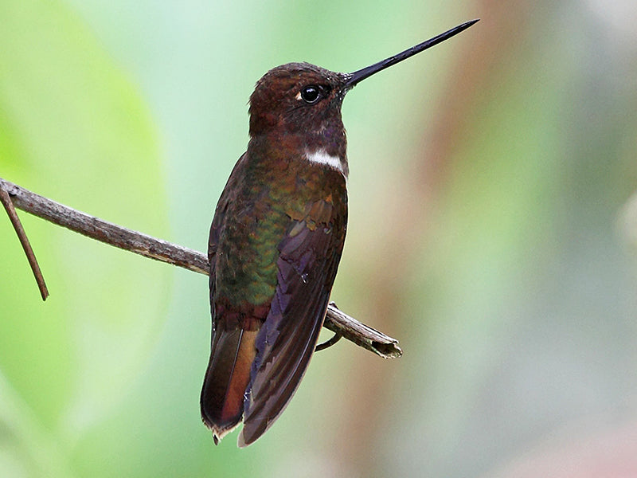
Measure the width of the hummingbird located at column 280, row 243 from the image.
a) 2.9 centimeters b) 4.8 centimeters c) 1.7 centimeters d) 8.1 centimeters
a
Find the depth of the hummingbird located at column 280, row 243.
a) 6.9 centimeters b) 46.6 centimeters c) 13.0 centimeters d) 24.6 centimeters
d
